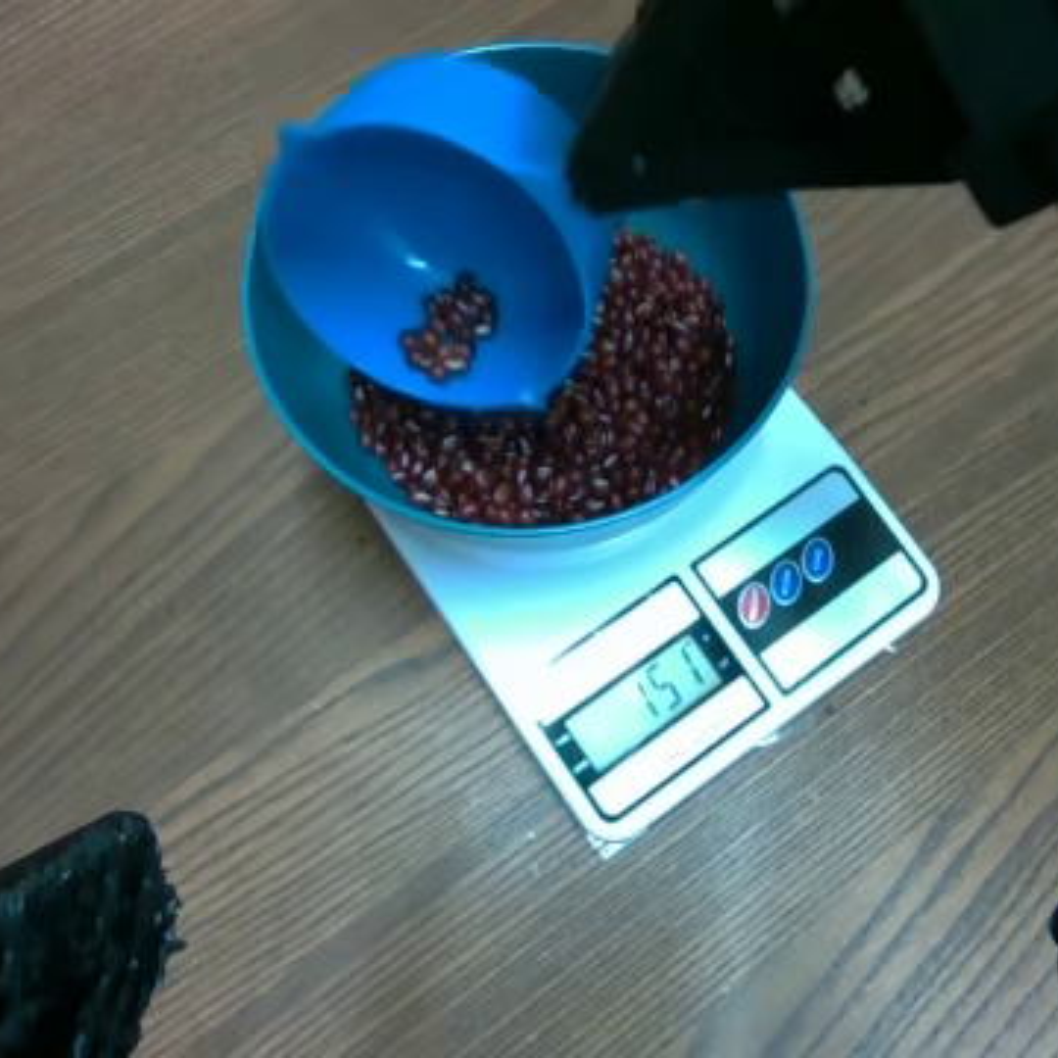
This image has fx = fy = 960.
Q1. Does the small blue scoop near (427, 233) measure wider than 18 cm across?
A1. no

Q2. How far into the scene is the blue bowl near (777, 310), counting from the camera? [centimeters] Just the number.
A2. 30.1

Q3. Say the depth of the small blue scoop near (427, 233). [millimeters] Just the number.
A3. 244

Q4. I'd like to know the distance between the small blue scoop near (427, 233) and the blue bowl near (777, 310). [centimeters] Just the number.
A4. 11.4

